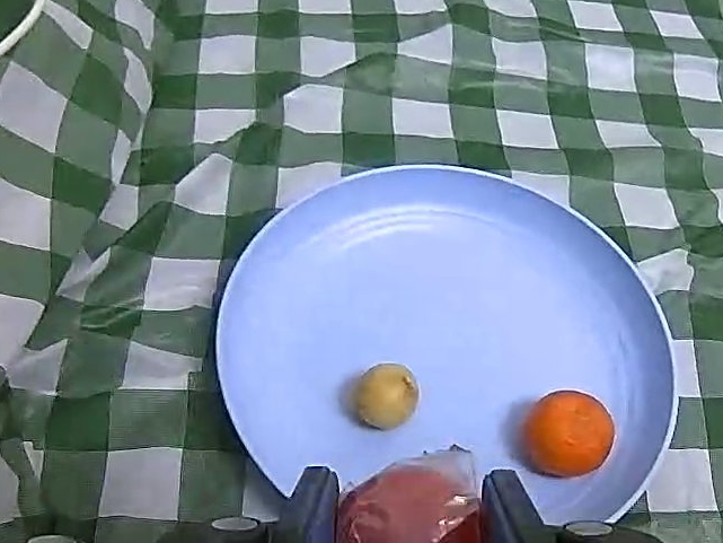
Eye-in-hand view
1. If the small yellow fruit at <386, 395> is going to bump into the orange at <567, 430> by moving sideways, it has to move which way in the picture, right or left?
right
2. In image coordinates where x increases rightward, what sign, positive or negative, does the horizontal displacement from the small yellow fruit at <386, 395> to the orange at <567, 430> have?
positive
